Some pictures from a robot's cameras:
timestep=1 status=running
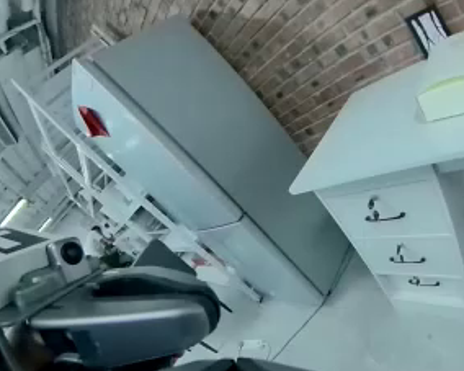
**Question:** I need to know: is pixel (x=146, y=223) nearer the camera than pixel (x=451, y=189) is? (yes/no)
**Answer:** no

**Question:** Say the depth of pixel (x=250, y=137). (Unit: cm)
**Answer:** around 109.7 centimeters

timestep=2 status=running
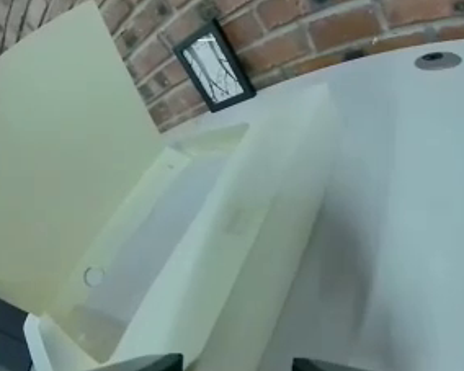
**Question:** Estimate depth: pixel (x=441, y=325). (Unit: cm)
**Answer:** around 9.1 centimeters

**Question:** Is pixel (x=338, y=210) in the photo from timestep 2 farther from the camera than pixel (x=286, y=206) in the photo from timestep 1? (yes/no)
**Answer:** no

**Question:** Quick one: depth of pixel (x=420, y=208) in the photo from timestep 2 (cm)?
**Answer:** around 14.5 centimeters

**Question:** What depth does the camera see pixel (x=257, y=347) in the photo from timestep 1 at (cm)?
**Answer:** around 119.2 centimeters

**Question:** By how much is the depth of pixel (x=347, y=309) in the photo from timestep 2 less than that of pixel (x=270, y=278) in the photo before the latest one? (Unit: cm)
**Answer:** 110.1 centimeters

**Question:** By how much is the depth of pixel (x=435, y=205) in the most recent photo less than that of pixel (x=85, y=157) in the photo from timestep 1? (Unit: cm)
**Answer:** 125.5 centimeters

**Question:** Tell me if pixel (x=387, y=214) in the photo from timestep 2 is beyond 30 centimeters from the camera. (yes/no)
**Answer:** no

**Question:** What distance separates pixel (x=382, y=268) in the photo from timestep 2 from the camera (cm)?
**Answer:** around 13.3 centimeters

